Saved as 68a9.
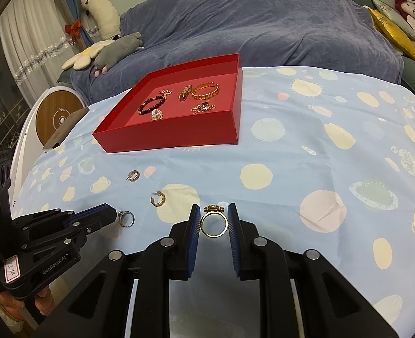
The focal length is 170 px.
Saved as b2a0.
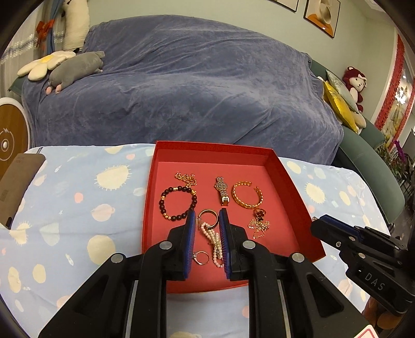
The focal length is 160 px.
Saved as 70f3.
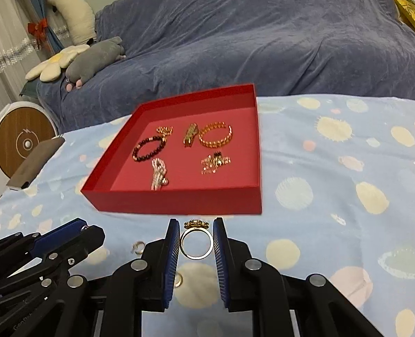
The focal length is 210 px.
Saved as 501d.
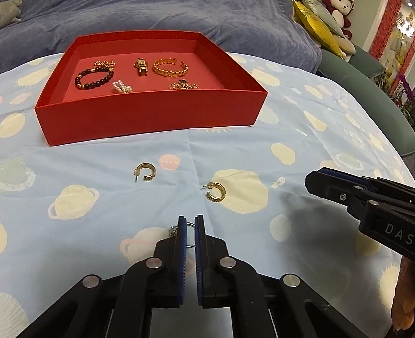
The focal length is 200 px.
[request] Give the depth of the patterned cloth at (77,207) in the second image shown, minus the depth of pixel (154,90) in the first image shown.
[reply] -21.1 cm.
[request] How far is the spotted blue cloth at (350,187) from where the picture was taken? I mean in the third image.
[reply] Around 21.6 cm.
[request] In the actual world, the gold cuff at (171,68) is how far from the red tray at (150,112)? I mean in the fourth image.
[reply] Around 17.1 cm.
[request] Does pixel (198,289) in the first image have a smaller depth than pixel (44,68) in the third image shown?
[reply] Yes.
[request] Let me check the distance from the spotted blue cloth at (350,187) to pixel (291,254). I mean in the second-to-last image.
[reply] Around 11.5 cm.
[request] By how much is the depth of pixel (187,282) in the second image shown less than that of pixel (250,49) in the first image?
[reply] 47.1 cm.
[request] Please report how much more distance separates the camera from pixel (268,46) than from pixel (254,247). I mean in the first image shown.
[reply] Around 53.3 cm.
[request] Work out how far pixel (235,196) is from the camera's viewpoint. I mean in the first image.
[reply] Around 17.1 cm.
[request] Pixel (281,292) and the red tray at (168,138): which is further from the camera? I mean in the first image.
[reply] The red tray at (168,138).
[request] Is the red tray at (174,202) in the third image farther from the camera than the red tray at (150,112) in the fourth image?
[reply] Yes.
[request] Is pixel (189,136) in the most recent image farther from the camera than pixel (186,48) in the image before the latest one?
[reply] No.
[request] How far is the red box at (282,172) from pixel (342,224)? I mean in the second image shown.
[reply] Around 18.3 cm.
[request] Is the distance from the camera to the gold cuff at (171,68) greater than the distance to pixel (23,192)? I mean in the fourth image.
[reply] Yes.
